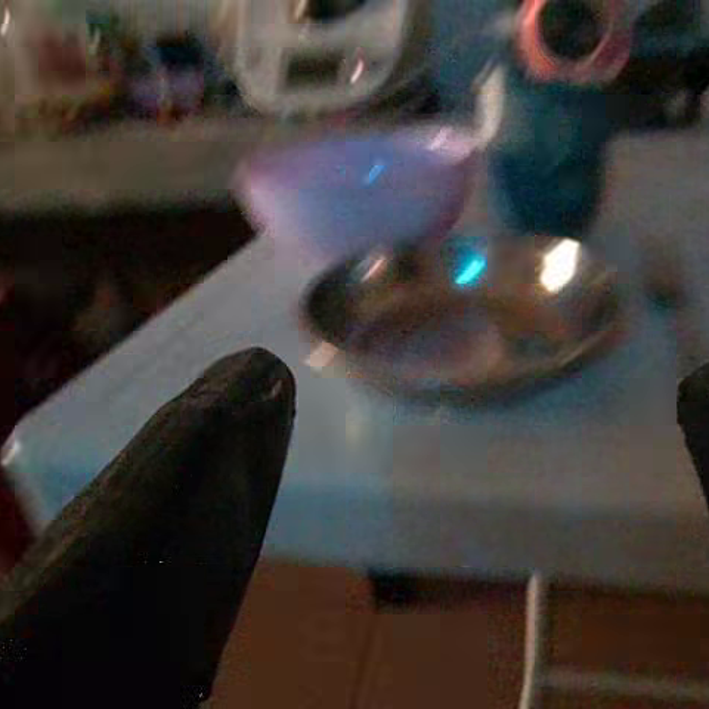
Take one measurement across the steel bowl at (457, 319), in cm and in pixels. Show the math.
True size: about 12.1 cm
Endpoints: (303, 319), (622, 319)
Size in the image = 622 - 303 = 319 px
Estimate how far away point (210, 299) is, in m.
0.29
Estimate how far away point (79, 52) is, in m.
1.01
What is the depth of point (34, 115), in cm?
93.4
